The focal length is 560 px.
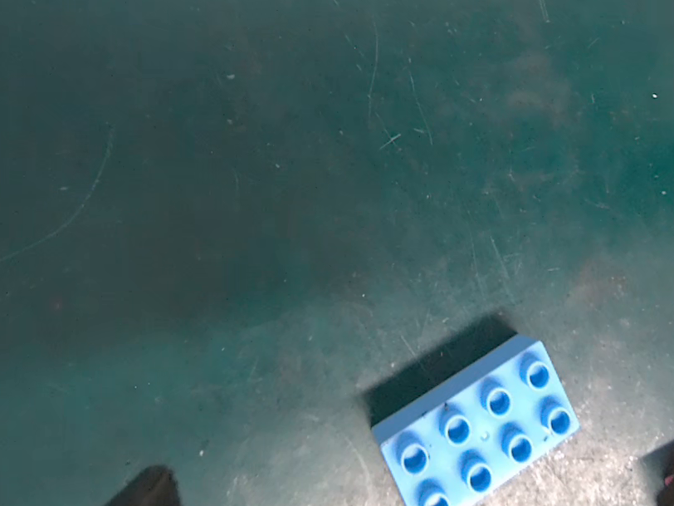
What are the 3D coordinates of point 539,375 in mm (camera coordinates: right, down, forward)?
(69, 38, 184)

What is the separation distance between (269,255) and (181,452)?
62mm

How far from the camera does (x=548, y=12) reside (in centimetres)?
20.5

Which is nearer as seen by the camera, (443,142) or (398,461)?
(398,461)

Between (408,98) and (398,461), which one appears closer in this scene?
(398,461)

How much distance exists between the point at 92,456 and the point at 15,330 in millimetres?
42

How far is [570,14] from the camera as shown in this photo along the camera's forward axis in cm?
20.6

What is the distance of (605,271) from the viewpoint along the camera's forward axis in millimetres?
205

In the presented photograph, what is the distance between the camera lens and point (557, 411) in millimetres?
180

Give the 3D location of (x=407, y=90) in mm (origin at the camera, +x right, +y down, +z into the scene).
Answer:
(26, -56, 200)

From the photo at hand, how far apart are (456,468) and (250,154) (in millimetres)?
117

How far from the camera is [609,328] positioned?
20.4 centimetres

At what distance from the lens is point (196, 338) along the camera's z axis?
19.3 centimetres

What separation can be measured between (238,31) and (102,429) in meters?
0.127

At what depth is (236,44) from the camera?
19.6cm

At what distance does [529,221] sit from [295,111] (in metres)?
0.094

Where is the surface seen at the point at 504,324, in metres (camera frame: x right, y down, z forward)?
(0.062, 0.024, 0.201)

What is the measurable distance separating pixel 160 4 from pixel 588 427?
20.7 centimetres

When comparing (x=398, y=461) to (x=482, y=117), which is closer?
(x=398, y=461)

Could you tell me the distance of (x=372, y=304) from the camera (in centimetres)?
19.7

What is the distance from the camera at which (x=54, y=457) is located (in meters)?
0.189
